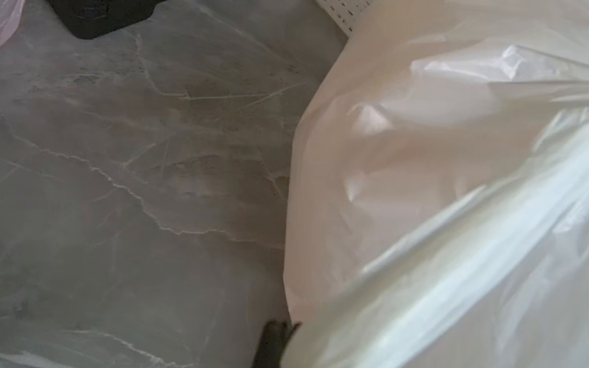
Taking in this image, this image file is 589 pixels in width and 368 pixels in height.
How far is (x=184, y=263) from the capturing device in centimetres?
30.1

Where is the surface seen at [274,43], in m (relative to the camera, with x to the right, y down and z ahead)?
(-0.021, -0.134, 0.411)

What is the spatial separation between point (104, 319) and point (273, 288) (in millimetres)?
113

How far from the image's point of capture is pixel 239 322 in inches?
12.01

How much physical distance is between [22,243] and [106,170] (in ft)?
0.21

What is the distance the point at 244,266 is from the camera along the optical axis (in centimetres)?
31.9

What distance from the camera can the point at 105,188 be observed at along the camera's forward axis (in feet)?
0.96

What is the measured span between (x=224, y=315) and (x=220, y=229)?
5.5 centimetres

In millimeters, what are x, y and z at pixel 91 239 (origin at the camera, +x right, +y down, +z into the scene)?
(-132, 32, 280)

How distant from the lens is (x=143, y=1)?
1.050ft

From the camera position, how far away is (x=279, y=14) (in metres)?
0.43

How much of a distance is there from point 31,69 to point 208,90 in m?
0.13

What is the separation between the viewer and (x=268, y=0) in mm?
430

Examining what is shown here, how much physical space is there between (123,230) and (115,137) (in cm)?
6.6

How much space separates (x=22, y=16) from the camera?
30.8cm

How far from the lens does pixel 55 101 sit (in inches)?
11.75

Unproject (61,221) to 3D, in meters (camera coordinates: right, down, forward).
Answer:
(-0.151, 0.021, 0.276)
